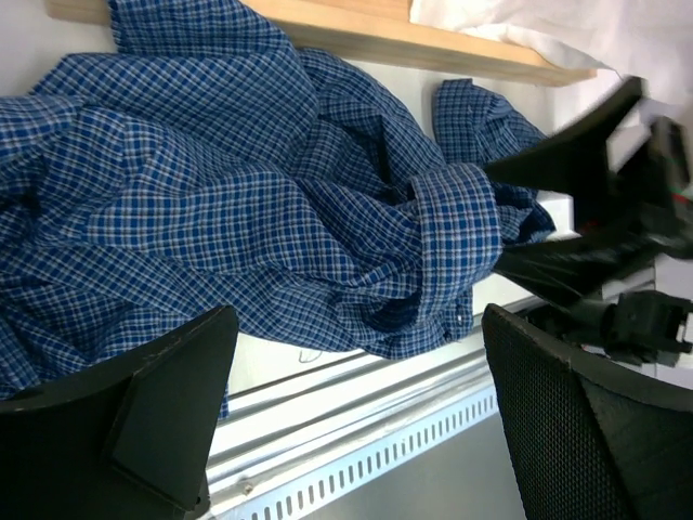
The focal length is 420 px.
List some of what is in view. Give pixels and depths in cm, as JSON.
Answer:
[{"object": "shirt", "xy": [272, 195], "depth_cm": 24.6}]

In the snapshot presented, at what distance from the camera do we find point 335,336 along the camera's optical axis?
1.006 feet

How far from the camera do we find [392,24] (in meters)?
0.340

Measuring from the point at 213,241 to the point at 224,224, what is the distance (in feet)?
0.038

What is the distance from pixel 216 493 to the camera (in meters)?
0.333

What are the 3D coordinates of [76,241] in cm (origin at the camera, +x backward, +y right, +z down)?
(-23.4, -15.4, -1.1)

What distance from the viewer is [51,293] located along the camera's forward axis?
24.6cm

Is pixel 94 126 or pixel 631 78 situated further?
pixel 631 78

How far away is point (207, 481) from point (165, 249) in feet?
0.657

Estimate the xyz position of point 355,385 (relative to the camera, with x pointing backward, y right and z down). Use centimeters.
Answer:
(-40.5, 0.3, 11.9)

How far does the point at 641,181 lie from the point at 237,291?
0.260 metres

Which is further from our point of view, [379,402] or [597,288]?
[379,402]

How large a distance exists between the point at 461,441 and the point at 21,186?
1.575 feet

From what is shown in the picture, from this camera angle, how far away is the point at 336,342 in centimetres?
30.9

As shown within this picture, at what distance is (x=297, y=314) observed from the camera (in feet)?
0.940

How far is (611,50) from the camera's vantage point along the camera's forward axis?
1.542 feet

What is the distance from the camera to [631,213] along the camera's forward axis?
231 millimetres
